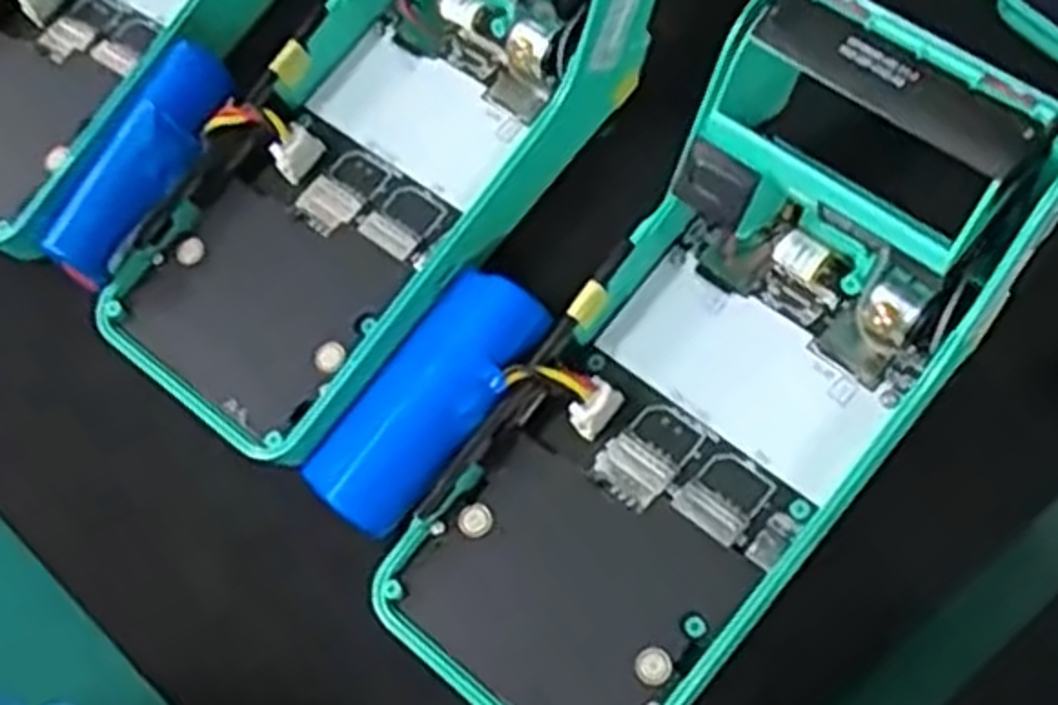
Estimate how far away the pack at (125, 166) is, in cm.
29.3
